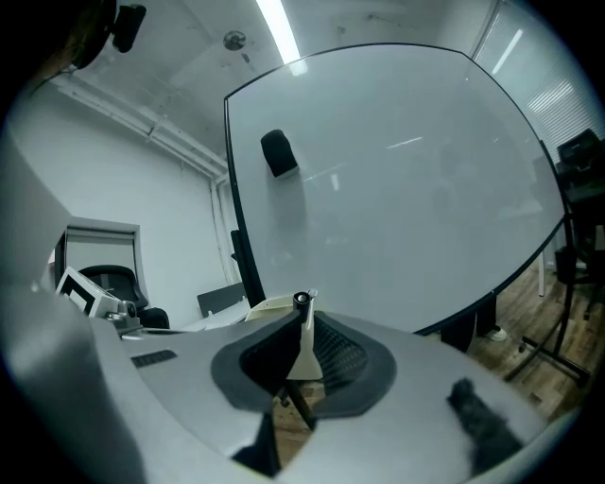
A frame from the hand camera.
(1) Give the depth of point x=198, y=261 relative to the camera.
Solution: Approx. 154.7 cm
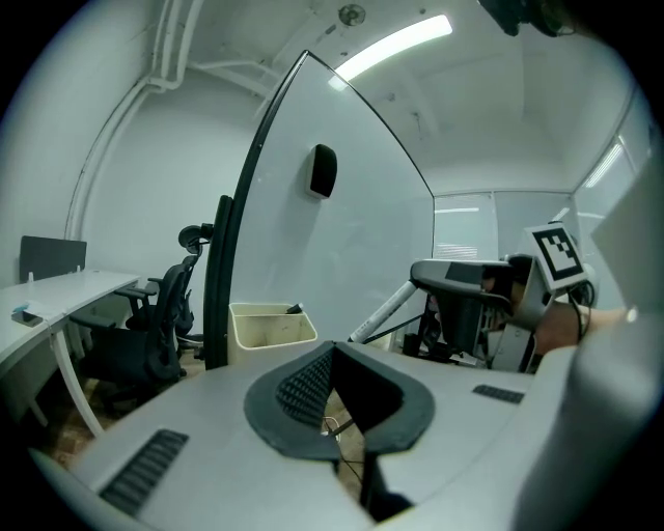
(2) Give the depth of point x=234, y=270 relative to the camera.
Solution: Approx. 23.0 cm
